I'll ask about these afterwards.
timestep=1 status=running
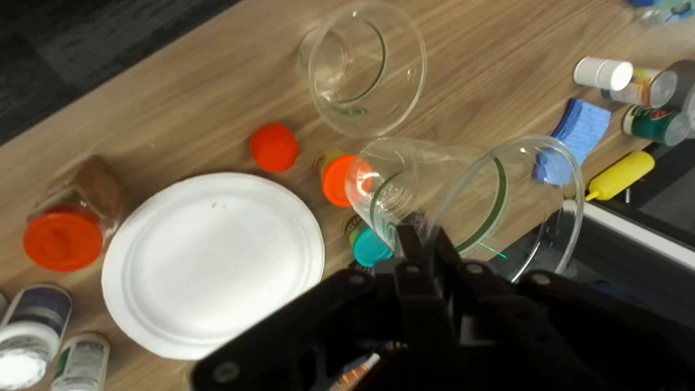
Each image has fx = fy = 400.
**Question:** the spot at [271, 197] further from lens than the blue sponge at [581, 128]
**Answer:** No

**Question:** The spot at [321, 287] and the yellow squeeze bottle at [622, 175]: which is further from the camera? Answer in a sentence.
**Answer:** Checking the spot at [321, 287] against the yellow squeeze bottle at [622, 175], the farther from the camera turns out to be the yellow squeeze bottle at [622, 175].

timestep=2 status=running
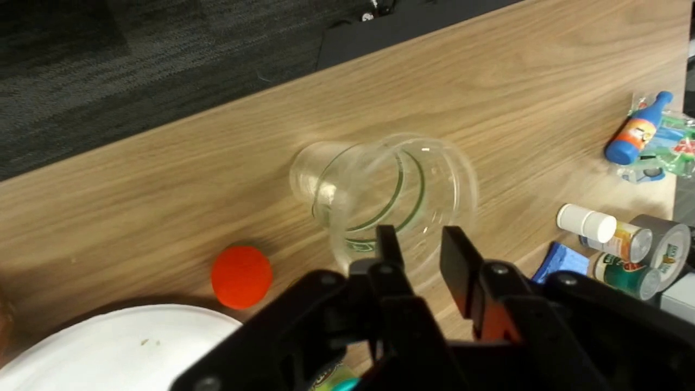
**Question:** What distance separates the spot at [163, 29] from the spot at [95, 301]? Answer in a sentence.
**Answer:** The 3D distance between the spot at [163, 29] and the spot at [95, 301] comes to 113.4 centimetres.

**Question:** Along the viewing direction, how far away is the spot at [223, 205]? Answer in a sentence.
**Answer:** Seen from the camera, the spot at [223, 205] lies at a depth of 29.7 centimetres.

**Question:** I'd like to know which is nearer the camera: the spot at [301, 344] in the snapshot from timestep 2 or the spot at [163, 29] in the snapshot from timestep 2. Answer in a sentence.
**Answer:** Of the two, the spot at [301, 344] in the snapshot from timestep 2 and the spot at [163, 29] in the snapshot from timestep 2, the one nearest the camera is the spot at [301, 344] in the snapshot from timestep 2.

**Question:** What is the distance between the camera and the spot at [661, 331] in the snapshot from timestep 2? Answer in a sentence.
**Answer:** The estimated depth of the spot at [661, 331] in the snapshot from timestep 2 from the camera is 9.7 centimetres.

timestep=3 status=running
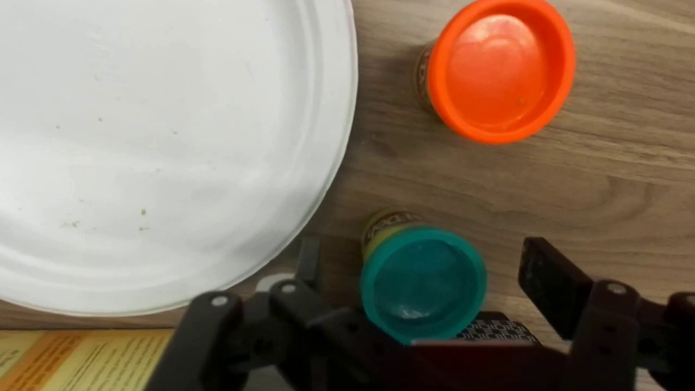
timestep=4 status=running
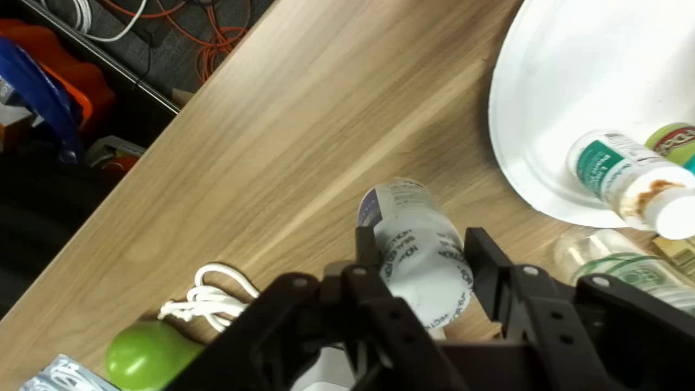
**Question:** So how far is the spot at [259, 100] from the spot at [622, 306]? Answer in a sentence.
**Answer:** The spot at [622, 306] lies at a distance from the spot at [259, 100] of about 25.2 centimetres.

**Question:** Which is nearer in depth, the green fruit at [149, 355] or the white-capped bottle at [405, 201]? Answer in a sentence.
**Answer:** Looking at the green fruit at [149, 355] and the white-capped bottle at [405, 201], the camera sits closer to the white-capped bottle.

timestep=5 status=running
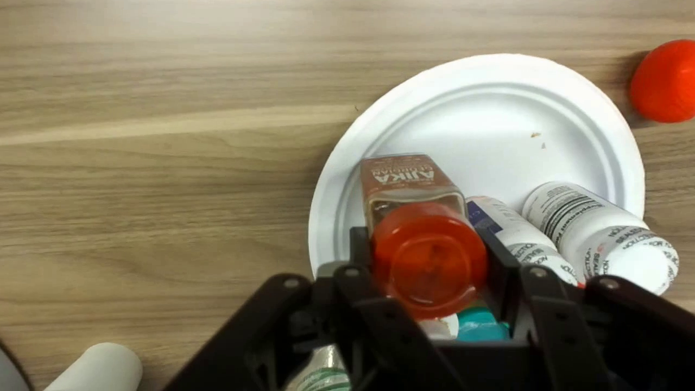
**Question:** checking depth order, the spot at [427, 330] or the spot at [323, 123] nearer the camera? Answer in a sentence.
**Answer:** Between the spot at [427, 330] and the spot at [323, 123], the one closer to the camera is the spot at [427, 330].

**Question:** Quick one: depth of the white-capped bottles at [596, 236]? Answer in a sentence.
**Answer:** From where the picture was taken, the white-capped bottles at [596, 236] is about 20.5 centimetres away.

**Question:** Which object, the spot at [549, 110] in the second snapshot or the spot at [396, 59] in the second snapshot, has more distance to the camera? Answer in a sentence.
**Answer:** Seen from the camera, of the spot at [549, 110] in the second snapshot and the spot at [396, 59] in the second snapshot the further one is the spot at [549, 110] in the second snapshot.

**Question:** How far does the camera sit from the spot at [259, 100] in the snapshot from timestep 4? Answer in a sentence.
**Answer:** The estimated depth of the spot at [259, 100] in the snapshot from timestep 4 from the camera is 29.1 centimetres.

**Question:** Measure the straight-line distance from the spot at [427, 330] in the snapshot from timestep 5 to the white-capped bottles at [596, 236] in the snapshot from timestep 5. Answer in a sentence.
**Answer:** The distance from the spot at [427, 330] in the snapshot from timestep 5 to the white-capped bottles at [596, 236] in the snapshot from timestep 5 is 10.1 centimetres.

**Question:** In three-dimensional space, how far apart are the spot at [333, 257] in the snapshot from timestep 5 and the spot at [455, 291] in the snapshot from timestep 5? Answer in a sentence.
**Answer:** In the real scene, the spot at [333, 257] in the snapshot from timestep 5 and the spot at [455, 291] in the snapshot from timestep 5 are separated by 12.2 centimetres, point to point.

